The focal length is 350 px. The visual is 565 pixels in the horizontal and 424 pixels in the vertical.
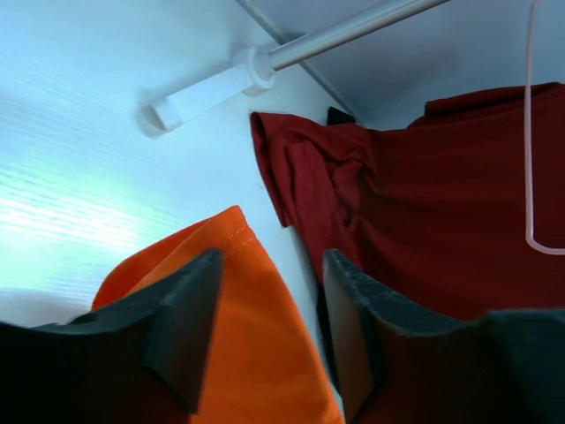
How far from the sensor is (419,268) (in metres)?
0.482

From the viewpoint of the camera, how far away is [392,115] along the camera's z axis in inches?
30.41

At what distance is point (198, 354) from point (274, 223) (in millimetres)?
352

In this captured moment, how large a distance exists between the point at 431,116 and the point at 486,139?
12.1cm

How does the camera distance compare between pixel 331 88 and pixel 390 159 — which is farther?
pixel 331 88

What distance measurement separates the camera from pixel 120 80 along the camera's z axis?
12.02 inches

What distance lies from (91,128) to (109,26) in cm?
10.1

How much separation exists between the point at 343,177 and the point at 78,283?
15.71 inches

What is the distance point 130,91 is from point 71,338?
317mm

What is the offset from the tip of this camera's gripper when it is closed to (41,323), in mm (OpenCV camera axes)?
(-159, 56, 82)

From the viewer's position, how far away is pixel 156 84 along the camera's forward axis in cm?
33.6

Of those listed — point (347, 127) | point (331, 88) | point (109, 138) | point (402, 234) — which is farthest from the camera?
point (331, 88)

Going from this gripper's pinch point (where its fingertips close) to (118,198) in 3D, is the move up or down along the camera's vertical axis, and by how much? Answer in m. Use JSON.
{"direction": "up", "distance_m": 0.032}

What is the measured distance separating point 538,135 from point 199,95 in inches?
18.21

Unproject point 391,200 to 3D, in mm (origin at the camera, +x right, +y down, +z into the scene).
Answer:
(176, -28, 569)

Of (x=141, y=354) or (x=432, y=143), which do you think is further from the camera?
(x=432, y=143)

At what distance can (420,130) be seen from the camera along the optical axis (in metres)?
0.582

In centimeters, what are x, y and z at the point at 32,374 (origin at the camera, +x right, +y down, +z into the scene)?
(-3.2, 2.0, 4.4)

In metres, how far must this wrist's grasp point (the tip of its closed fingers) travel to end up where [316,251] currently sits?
0.342

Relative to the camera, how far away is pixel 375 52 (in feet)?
1.968

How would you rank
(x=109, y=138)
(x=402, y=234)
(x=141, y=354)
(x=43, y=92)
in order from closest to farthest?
(x=141, y=354)
(x=43, y=92)
(x=109, y=138)
(x=402, y=234)

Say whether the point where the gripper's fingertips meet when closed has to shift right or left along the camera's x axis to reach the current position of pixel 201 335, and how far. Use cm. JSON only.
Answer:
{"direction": "left", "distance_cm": 2.1}

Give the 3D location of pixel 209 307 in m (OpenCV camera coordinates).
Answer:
(-0.027, 0.032, 0.122)

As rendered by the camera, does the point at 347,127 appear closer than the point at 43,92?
No

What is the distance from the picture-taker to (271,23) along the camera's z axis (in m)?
0.542

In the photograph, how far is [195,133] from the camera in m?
0.368

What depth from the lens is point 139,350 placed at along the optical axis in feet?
0.217
